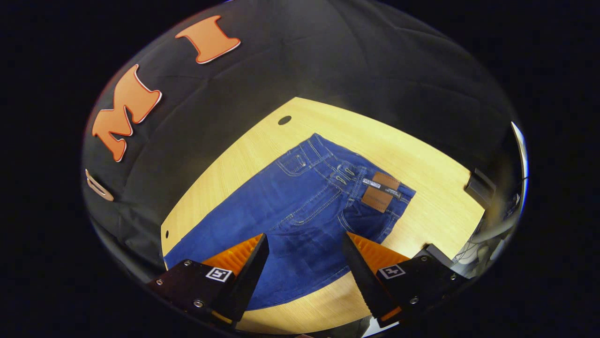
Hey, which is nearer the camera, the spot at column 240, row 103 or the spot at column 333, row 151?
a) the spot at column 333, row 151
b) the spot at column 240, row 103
a) the spot at column 333, row 151
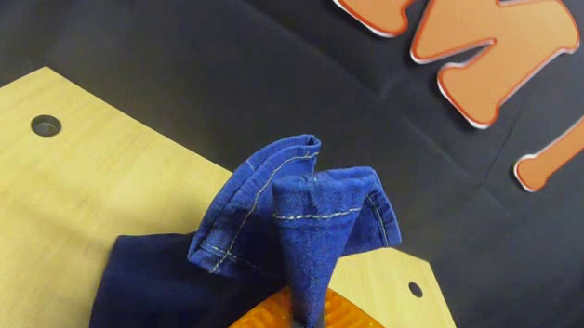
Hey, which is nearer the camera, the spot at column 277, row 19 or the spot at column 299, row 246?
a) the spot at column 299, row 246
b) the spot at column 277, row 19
a) the spot at column 299, row 246
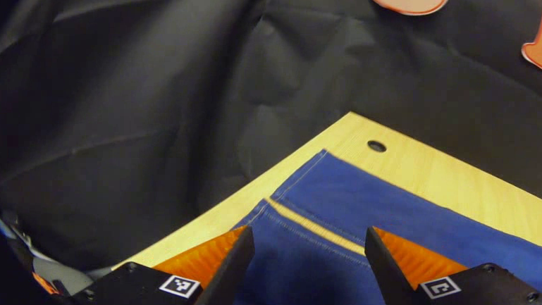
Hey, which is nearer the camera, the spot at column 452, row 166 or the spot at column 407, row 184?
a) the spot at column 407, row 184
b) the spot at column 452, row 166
a) the spot at column 407, row 184
